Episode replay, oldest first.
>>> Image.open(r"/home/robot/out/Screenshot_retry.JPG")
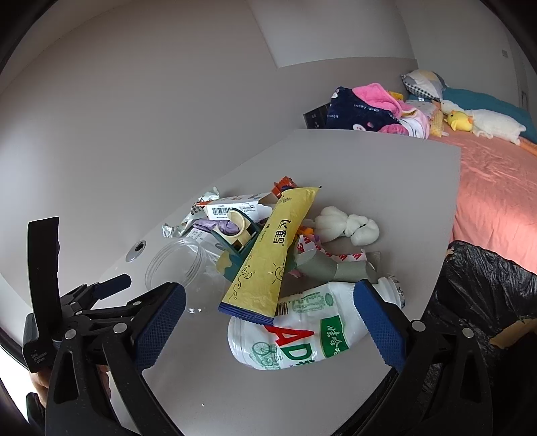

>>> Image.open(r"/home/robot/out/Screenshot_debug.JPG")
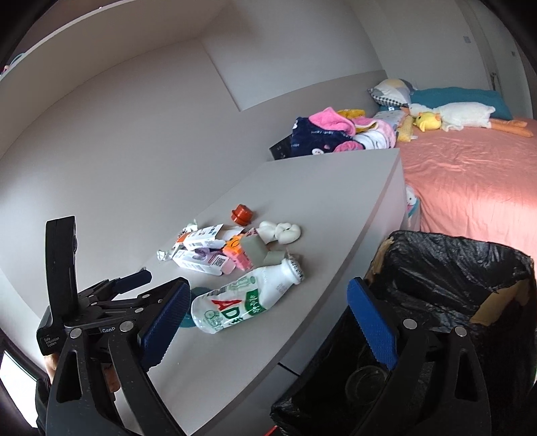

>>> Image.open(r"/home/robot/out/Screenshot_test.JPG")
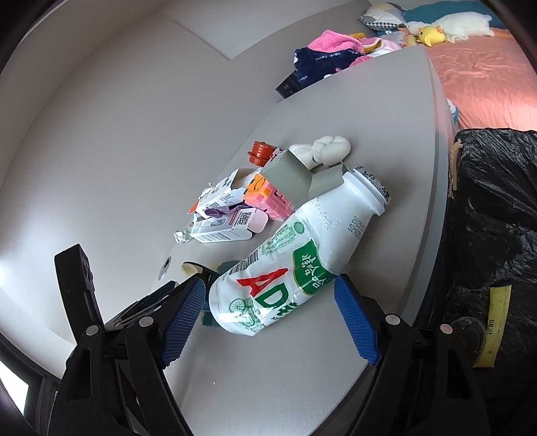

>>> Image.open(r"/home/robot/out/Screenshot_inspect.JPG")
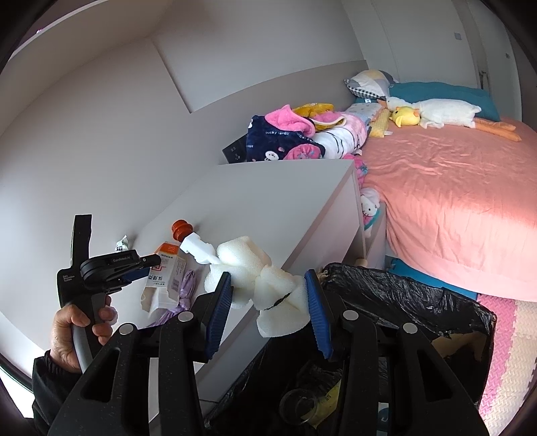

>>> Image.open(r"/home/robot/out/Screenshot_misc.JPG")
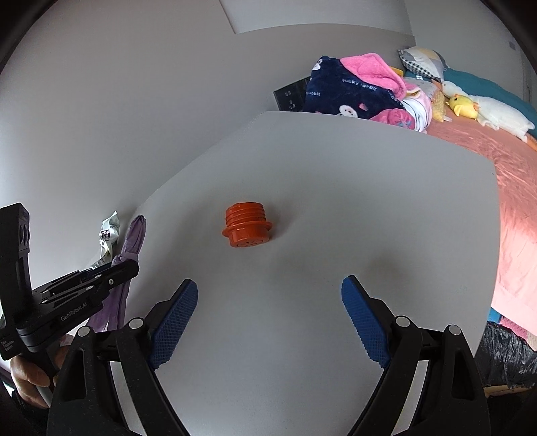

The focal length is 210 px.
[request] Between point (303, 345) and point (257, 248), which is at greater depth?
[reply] point (257, 248)
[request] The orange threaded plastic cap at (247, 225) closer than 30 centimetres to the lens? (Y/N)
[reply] Y
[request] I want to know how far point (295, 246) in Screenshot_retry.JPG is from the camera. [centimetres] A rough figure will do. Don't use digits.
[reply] seventeen centimetres
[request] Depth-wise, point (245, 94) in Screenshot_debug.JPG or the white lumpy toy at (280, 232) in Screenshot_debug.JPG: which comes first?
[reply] the white lumpy toy at (280, 232) in Screenshot_debug.JPG
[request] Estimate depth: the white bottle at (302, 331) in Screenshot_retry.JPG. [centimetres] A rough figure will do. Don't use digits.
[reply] fourteen centimetres
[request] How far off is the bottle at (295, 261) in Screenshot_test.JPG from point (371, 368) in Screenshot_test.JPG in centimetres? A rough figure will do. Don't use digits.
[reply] eight centimetres
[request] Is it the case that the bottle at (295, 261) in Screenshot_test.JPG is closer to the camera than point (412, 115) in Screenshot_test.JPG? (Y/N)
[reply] Y
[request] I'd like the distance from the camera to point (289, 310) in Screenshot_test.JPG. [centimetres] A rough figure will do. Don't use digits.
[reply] eleven centimetres
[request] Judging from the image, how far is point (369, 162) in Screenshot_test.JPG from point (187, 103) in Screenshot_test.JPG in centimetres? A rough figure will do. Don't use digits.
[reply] fifty centimetres
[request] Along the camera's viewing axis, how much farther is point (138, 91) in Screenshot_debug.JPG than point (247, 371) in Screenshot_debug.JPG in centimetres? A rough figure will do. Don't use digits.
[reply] twenty-five centimetres
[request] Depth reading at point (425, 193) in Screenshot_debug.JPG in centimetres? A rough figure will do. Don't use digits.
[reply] sixty-five centimetres
